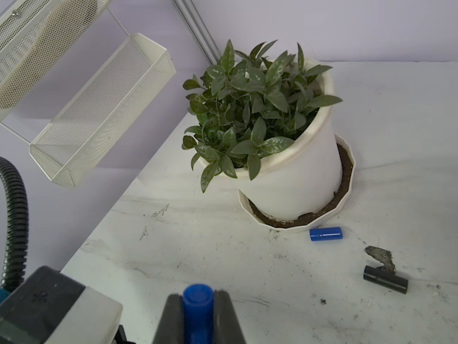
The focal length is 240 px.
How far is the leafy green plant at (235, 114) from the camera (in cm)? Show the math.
True span ≈ 13.8 cm
Edge pixels: (195, 150), (303, 55)
Span in pixels = √((303 − 195)² + (150 − 55)²) = 144 px
Depth = focal length × true span ÷ span in pixels = 240 × 13.8 ÷ 144 = 23.0 cm
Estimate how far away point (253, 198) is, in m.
0.321
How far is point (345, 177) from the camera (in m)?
0.314
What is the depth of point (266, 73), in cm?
22.3
